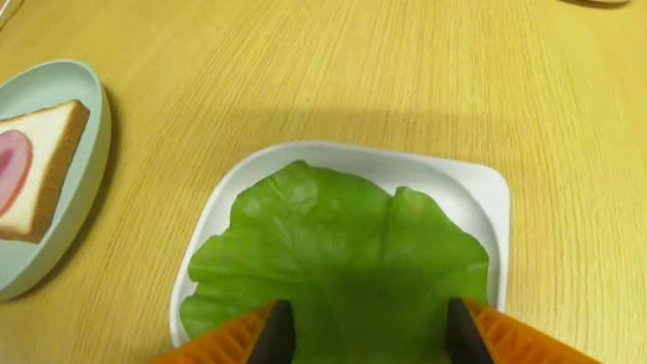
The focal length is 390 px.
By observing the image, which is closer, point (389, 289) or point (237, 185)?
point (389, 289)

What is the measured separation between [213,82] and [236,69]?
19mm

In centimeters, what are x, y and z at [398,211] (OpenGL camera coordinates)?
(3.3, -1.5, -16.8)

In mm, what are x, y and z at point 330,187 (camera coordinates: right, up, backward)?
(3, -3, -176)

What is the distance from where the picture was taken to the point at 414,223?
165 mm

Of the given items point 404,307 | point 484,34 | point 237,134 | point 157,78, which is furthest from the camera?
point 157,78

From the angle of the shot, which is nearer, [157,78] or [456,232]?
[456,232]

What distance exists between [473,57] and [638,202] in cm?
15.3

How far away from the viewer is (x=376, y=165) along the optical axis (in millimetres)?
184

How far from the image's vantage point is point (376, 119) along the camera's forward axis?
21.9cm

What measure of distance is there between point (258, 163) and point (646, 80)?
0.922 feet

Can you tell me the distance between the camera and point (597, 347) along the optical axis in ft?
0.43

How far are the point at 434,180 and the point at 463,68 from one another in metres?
0.11

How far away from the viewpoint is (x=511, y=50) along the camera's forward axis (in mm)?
236

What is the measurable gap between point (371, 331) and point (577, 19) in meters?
0.32

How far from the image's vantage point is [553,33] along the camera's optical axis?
0.794 ft

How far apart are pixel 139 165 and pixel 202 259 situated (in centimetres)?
9.9

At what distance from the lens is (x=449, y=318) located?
135 mm

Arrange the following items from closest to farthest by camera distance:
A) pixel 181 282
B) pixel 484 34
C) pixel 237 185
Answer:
pixel 181 282, pixel 237 185, pixel 484 34

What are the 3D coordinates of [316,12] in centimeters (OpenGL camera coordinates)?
(-0.9, 15.6, -28.6)

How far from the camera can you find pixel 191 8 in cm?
32.2

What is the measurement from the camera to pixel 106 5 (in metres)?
0.37

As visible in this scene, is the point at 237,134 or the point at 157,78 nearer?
the point at 237,134
